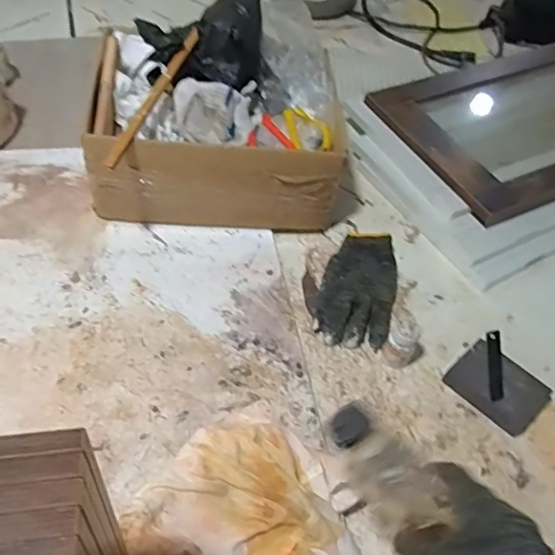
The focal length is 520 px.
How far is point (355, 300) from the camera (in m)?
0.639
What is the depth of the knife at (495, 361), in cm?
60.3
